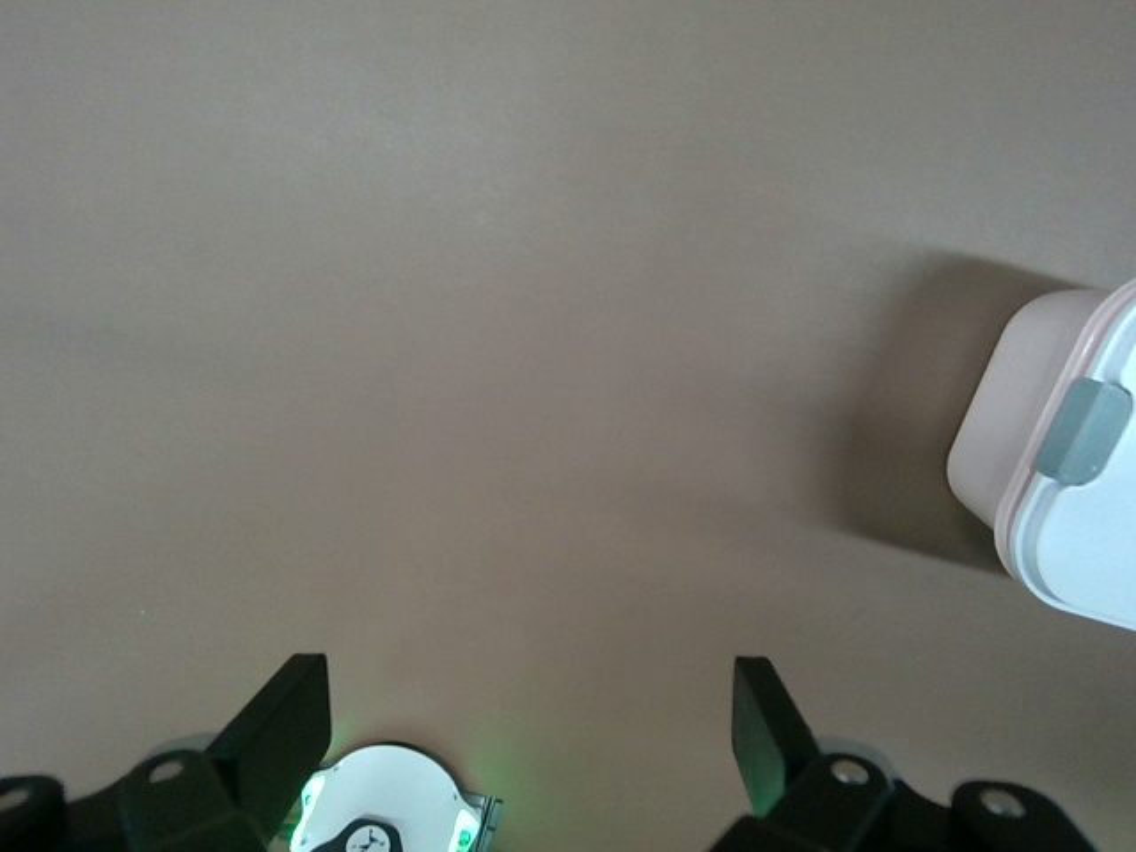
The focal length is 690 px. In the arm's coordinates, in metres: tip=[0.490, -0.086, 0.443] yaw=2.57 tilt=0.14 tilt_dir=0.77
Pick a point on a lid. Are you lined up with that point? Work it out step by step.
Lid: pixel (1067, 513)
Going straight down, the gripper lands at: (577, 389)
Error right in the picture ~ 0.329 m
Error up in the picture ~ -0.063 m
Picture right, in the arm's axes = (cos(yaw), sin(yaw)) = (cos(2.57), sin(2.57)) = (-0.841, 0.541)
Picture up, in the arm's axes = (-sin(yaw), cos(yaw)) = (-0.541, -0.841)
Move = error right * picture right + error up * picture up = 0.329 * (-0.841, 0.541) + (-0.063) * (-0.541, -0.841) = (-0.243, 0.231) m
Goal = tip + move = (0.490, -0.086) + (-0.243, 0.231) = (0.247, 0.145) m
Length of the move = sqrt((-0.243)**2 + 0.231**2) = 0.335 m
Lined up (within 0.02 m)? 0.335 >= 0.02, so no
